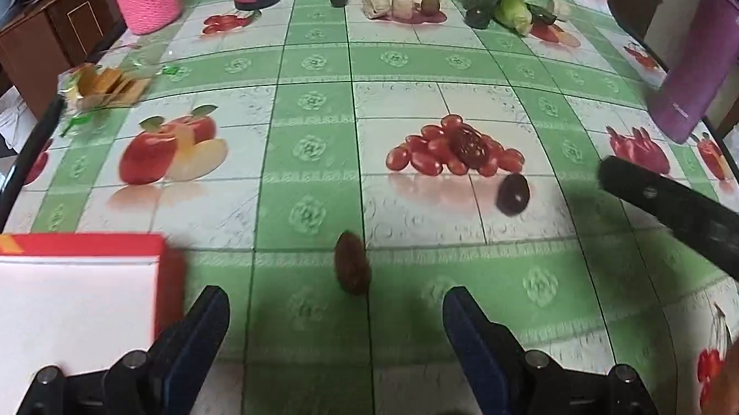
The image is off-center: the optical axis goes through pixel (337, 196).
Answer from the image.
position of the brown date wrt camera, x right, y down, z forward, units cm? (0.8, 3.5, 16.3)
